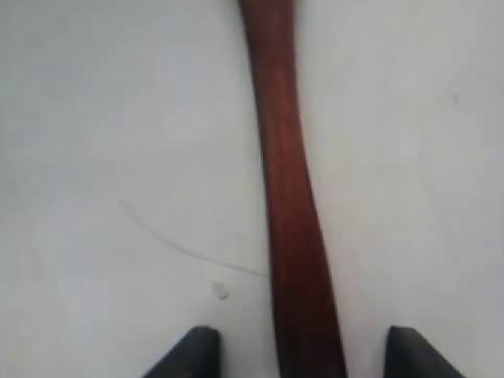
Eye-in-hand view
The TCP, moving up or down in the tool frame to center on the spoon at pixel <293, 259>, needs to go 2.8 cm up.
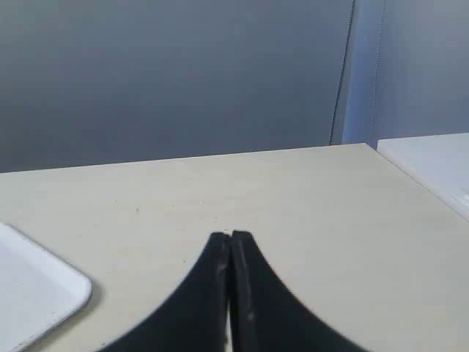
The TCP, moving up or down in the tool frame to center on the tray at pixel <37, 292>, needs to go 19.7 cm down.
